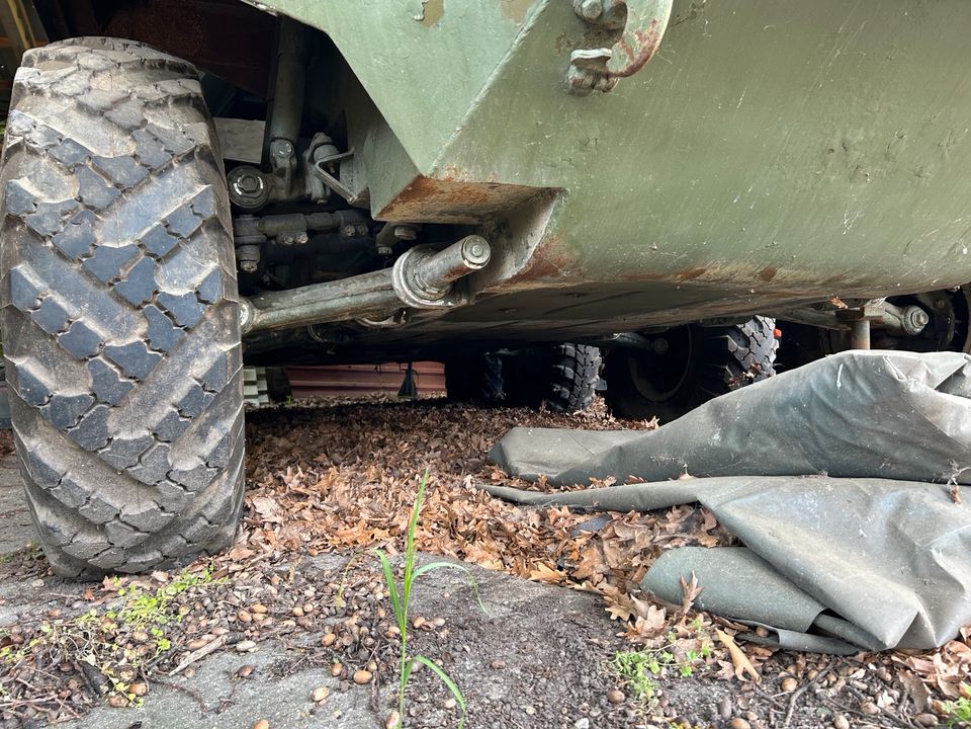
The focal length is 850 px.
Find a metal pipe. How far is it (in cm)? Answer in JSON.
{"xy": [371, 289], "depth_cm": 179.3}
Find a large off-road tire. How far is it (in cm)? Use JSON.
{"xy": [689, 369], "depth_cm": 333.2}
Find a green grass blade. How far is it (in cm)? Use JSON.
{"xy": [412, 538], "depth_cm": 106.2}
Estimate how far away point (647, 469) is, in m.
1.834
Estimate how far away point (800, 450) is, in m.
1.541
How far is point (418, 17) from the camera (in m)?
1.286
